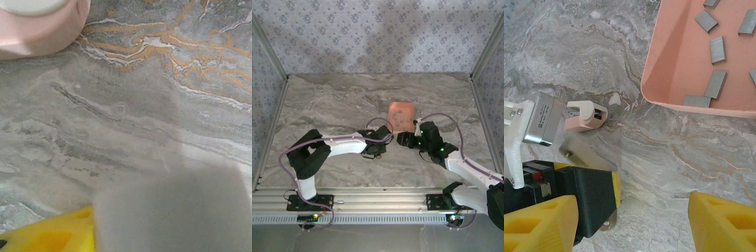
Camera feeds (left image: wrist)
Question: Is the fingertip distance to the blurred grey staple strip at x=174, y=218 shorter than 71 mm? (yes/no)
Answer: Yes

